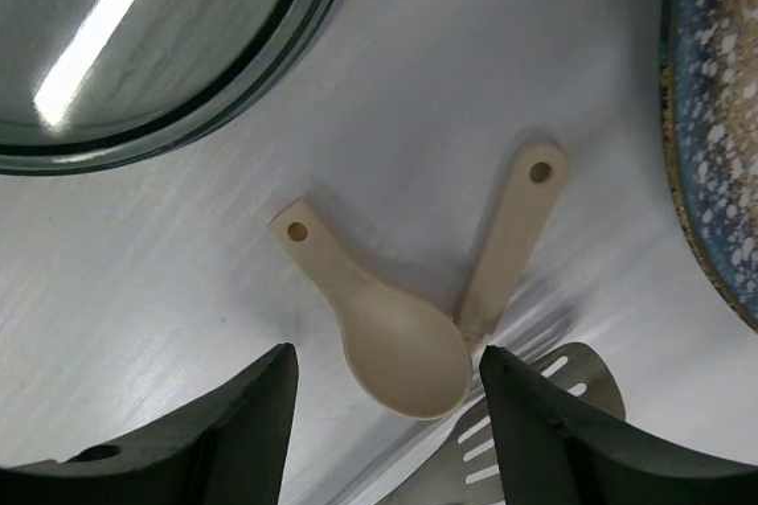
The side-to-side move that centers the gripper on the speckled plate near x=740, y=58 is 3.1 in right.
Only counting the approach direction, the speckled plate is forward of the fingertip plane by 1.3 in.
